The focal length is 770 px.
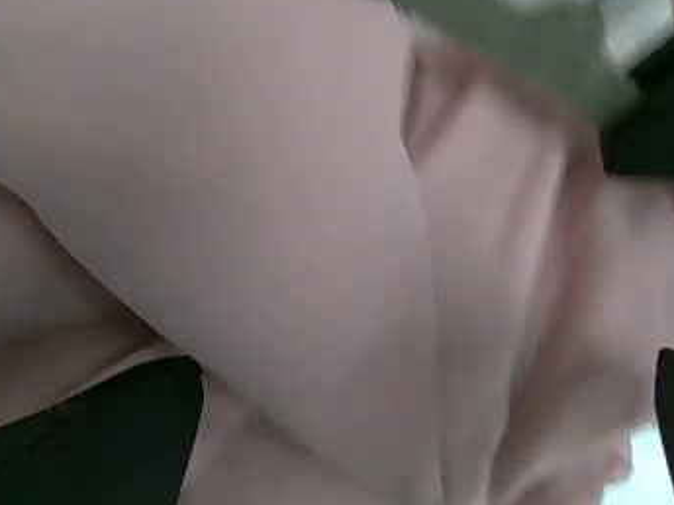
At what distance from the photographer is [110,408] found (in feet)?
0.392

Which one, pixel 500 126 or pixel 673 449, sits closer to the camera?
pixel 673 449

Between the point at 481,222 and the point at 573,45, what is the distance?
0.126ft

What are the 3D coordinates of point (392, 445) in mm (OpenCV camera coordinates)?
(11, 39, 152)

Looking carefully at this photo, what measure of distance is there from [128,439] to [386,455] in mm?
52

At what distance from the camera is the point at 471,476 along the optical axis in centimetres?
15.9

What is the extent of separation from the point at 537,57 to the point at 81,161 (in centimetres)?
7.9

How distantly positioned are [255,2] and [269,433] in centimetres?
8.6

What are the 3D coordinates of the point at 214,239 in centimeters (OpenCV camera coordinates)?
(-2.0, -0.2, 13.6)

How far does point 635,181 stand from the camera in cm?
15.9

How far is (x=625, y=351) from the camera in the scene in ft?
0.514

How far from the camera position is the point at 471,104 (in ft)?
0.493

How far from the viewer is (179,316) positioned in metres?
0.141

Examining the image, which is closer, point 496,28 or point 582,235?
point 496,28

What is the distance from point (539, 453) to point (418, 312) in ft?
0.140

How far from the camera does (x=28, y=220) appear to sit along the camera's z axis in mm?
140

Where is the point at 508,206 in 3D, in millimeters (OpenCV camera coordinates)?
(35, -9, 152)

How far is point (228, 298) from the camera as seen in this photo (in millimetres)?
139

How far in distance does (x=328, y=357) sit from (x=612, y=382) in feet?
0.202

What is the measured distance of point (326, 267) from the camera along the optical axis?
14.1 centimetres
